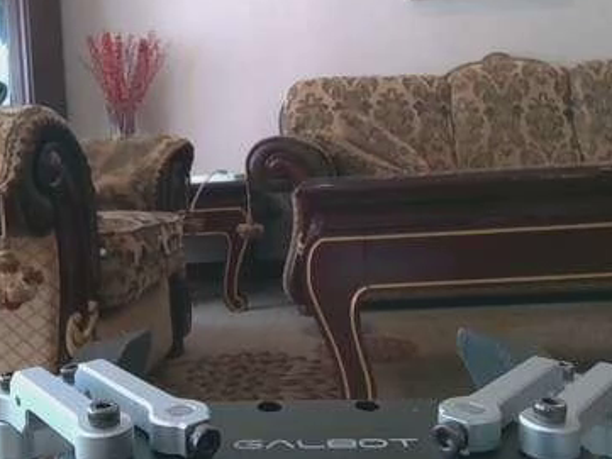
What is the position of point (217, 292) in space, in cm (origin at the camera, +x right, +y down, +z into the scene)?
(-39.1, 27.6, 296.2)

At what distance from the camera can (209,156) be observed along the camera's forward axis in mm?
3358

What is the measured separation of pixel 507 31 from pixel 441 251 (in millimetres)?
2380

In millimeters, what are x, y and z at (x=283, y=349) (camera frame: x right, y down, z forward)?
(-68, 359, 2027)

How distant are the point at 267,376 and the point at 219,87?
6.357ft

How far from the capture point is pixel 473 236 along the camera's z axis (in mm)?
1231

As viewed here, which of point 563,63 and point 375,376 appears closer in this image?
point 375,376

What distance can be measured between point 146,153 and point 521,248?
3.581ft

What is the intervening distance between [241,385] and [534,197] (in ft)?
2.860

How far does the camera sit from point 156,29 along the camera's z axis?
3.309 metres

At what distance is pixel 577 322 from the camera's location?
216.6 centimetres

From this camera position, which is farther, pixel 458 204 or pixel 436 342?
pixel 436 342

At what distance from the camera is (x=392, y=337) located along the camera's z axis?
2.108 meters

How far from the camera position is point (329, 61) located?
129.98 inches

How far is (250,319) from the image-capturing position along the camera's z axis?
244.0 centimetres

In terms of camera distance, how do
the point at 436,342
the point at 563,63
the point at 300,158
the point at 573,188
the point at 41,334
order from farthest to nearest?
the point at 563,63 > the point at 300,158 > the point at 436,342 > the point at 573,188 > the point at 41,334

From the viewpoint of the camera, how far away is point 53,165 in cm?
107.5

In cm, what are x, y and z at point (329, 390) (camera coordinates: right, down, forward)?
(5.5, 38.7, 164.2)

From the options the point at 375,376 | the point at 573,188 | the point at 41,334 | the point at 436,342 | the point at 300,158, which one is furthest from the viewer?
the point at 300,158

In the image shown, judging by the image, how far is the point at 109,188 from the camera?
1808mm

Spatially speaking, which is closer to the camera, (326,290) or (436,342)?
(326,290)

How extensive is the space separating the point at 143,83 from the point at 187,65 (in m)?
0.248

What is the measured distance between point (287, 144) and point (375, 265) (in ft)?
4.190
